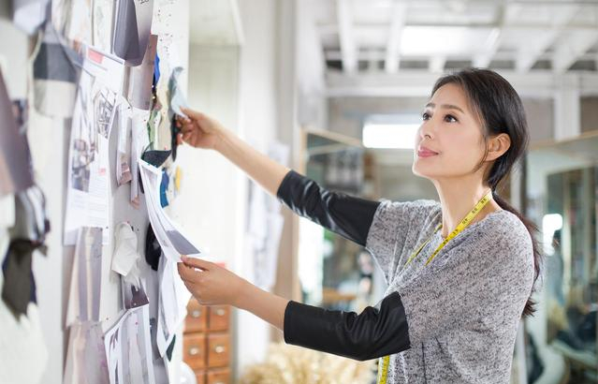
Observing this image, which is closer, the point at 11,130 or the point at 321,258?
the point at 11,130

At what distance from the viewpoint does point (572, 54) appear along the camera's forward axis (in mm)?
7219

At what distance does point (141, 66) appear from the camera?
1069 mm

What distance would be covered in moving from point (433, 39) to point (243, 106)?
166 inches

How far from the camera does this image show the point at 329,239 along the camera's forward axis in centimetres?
525

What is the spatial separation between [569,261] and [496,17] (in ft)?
8.44

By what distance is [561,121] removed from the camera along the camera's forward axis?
8023 millimetres

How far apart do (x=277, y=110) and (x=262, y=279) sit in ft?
4.28

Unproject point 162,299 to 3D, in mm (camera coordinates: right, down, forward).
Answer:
(-259, 203, 1248)

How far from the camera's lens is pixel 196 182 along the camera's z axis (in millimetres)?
3104

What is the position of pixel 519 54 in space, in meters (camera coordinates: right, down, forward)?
(2.45, -1.52, 7.32)

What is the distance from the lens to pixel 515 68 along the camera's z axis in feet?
26.3

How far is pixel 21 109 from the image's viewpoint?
60 cm

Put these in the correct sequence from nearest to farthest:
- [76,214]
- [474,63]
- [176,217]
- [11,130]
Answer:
[11,130] → [76,214] → [176,217] → [474,63]

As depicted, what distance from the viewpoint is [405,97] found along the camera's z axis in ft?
29.9

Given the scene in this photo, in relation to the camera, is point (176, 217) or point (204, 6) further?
point (204, 6)

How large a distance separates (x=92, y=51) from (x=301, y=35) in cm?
430

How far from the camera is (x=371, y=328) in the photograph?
3.93 feet

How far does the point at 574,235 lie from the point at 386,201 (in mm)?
3620

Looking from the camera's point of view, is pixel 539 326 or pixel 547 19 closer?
pixel 539 326

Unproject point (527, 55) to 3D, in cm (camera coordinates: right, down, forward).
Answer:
(251, -150, 726)

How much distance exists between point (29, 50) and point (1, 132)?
0.30ft

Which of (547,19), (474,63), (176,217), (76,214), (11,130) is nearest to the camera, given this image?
(11,130)
